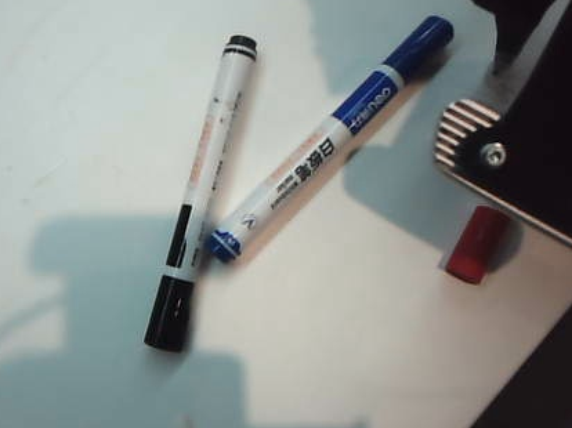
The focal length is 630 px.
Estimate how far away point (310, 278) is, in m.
0.282
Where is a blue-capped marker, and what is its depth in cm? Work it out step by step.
Location: (433, 33)
Opposite edges: (215, 255), (445, 20)
Size in pixels = sqrt((445 - 215)^2 + (255 - 20)^2) = 329 px
Actual size ≈ 14.5 cm
Depth = focal length * actual size / size in pixels = 630 * 14.5 / 329 = 27.8 cm
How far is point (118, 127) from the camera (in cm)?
29.7
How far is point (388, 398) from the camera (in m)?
0.273
